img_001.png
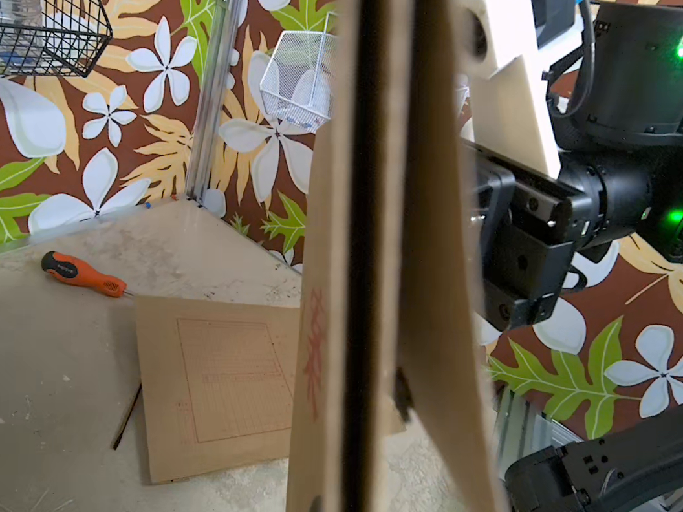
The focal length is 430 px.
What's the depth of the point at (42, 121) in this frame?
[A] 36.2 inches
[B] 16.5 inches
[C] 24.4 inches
C
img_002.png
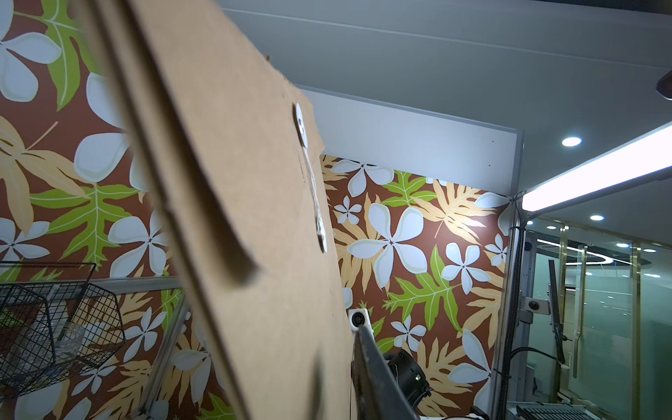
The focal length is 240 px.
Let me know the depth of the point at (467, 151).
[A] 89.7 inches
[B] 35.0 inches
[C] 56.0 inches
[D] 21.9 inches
B
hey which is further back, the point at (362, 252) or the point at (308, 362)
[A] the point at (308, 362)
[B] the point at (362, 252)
B
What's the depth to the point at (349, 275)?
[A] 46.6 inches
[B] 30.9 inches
B
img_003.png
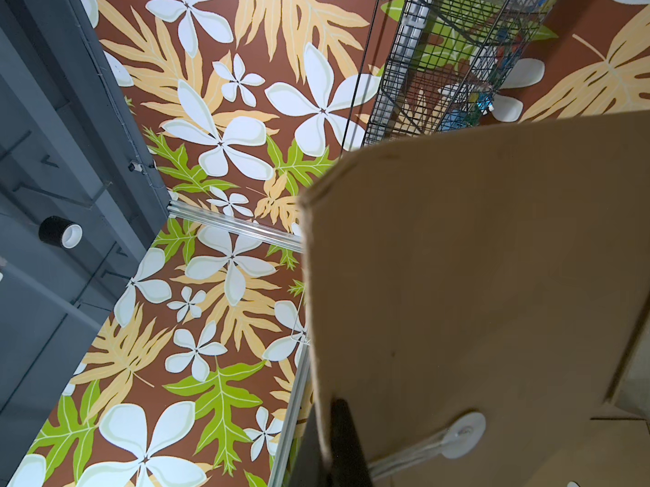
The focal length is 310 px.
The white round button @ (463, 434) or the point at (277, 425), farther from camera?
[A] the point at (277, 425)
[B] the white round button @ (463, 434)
A
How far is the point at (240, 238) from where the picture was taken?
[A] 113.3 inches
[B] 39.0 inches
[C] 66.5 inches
B
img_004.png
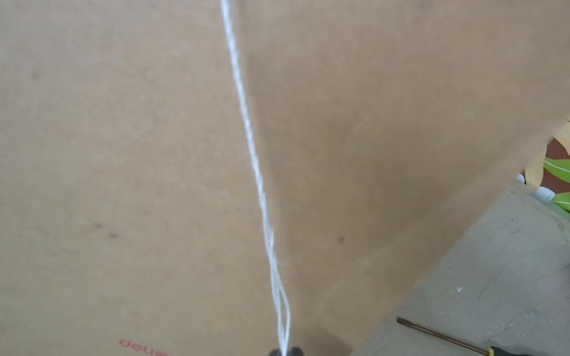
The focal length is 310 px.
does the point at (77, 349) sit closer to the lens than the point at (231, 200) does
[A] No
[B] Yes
A
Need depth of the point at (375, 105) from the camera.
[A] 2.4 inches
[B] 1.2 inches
A
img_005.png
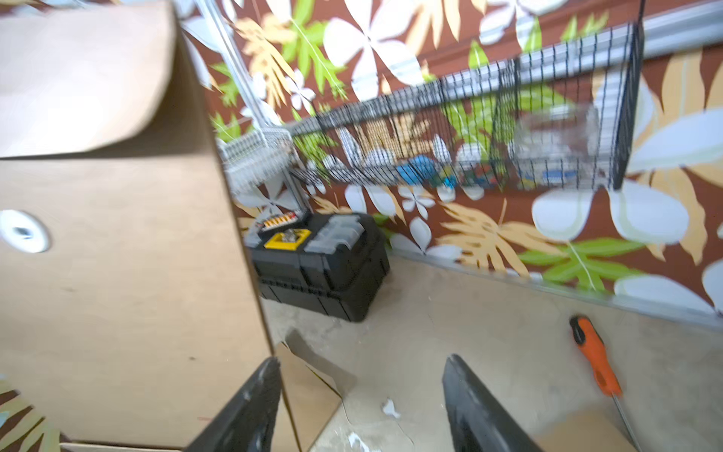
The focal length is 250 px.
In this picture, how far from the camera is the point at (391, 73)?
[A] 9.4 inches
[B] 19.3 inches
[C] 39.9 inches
B
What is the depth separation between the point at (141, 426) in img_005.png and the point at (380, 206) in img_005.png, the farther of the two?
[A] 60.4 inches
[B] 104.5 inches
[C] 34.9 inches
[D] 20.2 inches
D
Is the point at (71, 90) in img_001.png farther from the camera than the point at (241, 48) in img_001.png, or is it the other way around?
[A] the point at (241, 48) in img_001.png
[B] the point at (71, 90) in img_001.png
A
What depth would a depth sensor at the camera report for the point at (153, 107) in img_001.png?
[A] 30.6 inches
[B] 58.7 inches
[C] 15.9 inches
A
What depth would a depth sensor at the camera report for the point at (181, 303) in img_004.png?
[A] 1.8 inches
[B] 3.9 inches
B
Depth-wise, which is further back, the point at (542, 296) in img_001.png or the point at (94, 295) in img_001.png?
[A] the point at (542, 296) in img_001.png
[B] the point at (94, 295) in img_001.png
B
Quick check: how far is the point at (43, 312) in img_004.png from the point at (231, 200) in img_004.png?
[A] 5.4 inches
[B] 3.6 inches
B
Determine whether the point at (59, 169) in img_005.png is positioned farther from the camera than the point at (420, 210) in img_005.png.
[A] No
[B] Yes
A
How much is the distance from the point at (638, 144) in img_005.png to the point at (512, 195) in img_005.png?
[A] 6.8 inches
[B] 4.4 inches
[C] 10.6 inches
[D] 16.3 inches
A
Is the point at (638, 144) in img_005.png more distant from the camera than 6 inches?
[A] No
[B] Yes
B
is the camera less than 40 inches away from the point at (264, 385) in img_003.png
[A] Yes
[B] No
A
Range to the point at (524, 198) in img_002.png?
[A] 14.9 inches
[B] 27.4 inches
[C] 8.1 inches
B
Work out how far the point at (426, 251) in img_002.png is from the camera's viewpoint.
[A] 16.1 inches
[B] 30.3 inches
B
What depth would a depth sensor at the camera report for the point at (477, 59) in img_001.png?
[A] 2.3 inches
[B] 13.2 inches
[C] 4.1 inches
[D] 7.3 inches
D
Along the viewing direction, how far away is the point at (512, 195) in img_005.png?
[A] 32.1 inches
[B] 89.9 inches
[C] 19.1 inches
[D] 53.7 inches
C
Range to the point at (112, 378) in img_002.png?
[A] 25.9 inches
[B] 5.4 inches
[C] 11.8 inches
A
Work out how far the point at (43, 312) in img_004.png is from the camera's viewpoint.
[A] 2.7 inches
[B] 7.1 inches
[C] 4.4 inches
C
